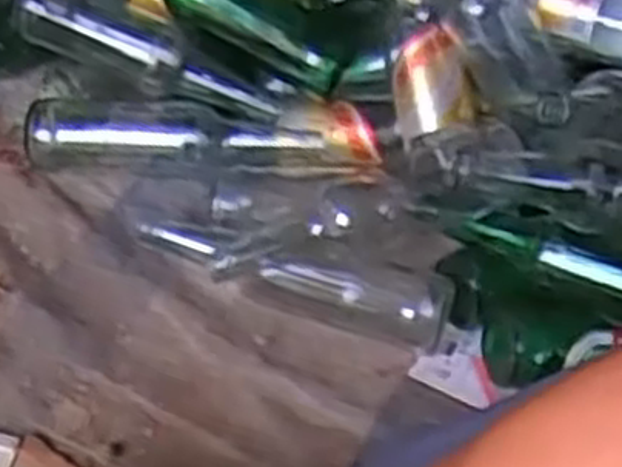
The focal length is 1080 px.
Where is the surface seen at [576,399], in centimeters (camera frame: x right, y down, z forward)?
(7.7, 4.8, 31.8)

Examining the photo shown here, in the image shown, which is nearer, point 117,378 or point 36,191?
point 117,378

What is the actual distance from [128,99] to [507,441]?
0.68 m

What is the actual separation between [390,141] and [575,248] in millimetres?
211

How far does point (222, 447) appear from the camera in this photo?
0.82 m

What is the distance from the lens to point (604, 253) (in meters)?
0.83

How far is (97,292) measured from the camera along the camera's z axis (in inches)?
35.43

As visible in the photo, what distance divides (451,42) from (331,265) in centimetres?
21.1

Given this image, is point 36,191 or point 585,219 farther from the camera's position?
point 36,191

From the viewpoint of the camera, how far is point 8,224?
3.041ft

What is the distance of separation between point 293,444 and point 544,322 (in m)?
0.22

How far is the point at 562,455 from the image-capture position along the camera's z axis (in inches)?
12.32

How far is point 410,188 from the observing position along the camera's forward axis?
90.3 centimetres

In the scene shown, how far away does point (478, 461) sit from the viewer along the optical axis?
0.34m

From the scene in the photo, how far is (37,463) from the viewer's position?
78.8 cm

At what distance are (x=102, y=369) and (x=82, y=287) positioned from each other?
85mm

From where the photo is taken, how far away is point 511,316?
2.834 feet

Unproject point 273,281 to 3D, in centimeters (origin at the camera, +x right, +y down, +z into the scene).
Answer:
(-3.1, 3.9, 87.9)

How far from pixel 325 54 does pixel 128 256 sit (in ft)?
0.83

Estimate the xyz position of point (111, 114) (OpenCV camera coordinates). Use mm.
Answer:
(-177, -105, 953)

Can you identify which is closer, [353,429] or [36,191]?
[353,429]
